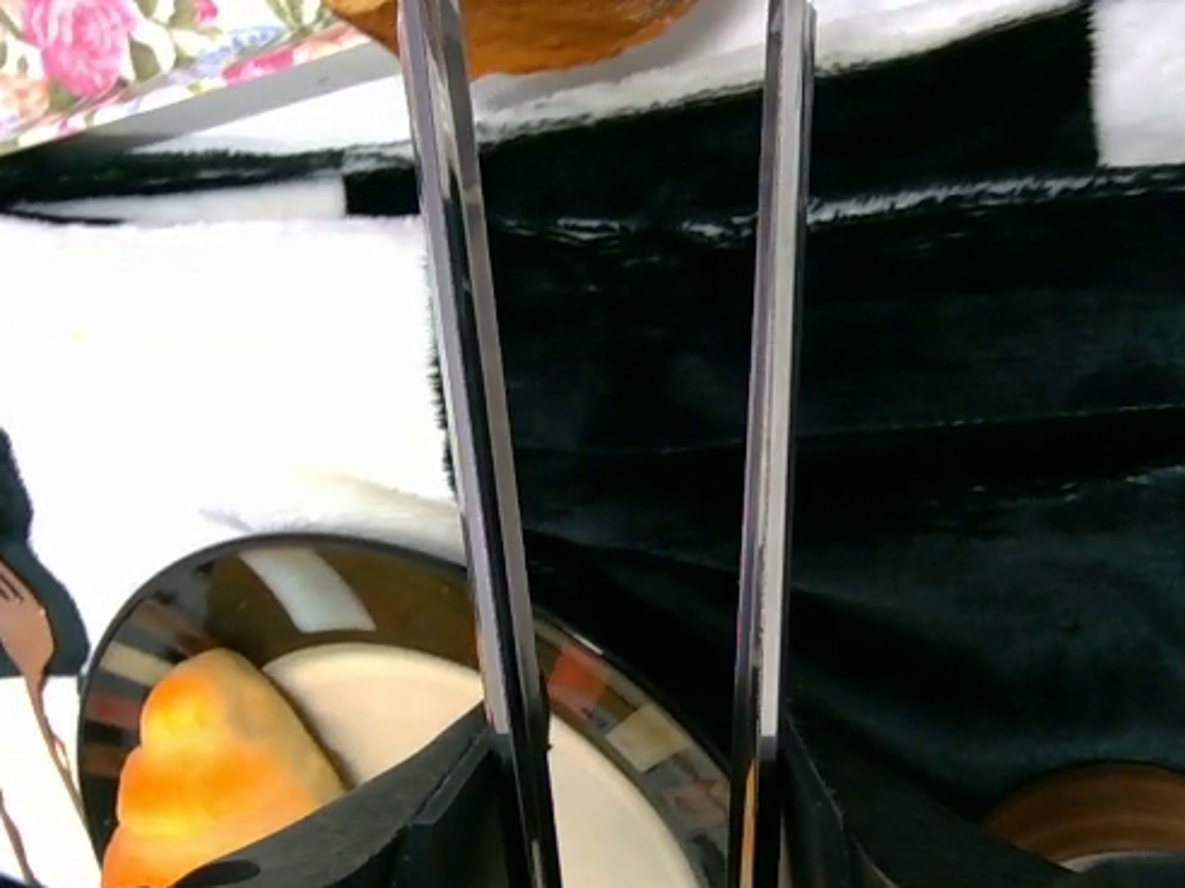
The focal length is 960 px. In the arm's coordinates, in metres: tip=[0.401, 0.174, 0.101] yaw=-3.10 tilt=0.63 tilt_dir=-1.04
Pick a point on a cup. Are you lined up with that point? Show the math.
Cup: pixel (1125, 814)
Going straight down, the gripper lands at: (733, 593)
Offset right in the picture ≈ 0.077 m
Offset up in the picture ≈ -0.034 m
Picture right, in the arm's axes = (cos(yaw), sin(yaw)) = (cos(-3.10), sin(-3.10)) = (-0.999, -0.042)
Picture up, in the arm's axes = (-sin(yaw), cos(yaw)) = (0.042, -0.999)
Move = offset right × picture right + offset up × picture up = 0.077 × (-0.999, -0.042) + (-0.034) × (0.042, -0.999) = (-0.078, 0.031) m
Goal = tip + move = (0.401, 0.174) + (-0.078, 0.031) = (0.323, 0.205) m
Length of the move = √((-0.078)² + 0.031²) = 0.084 m
Lined up (within 0.02 m)? 0.084 ≥ 0.02, so no
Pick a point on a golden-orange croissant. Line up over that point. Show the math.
Golden-orange croissant: pixel (210, 754)
Going straight down, the gripper lands at: (733, 593)
Offset right in the picture ≈ -0.124 m
Offset up in the picture ≈ -0.048 m
Picture right, in the arm's axes = (cos(yaw), sin(yaw)) = (cos(-3.10), sin(-3.10)) = (-0.999, -0.042)
Picture up, in the arm's axes = (-sin(yaw), cos(yaw)) = (0.042, -0.999)
Move = offset right × picture right + offset up × picture up = -0.124 × (-0.999, -0.042) + (-0.048) × (0.042, -0.999) = (0.122, 0.053) m
Goal = tip + move = (0.401, 0.174) + (0.122, 0.053) = (0.523, 0.227) m
Length of the move = √(0.122² + 0.053²) = 0.133 m
Lined up to begin with (within 0.02 m)? 0.133 ≥ 0.02, so no
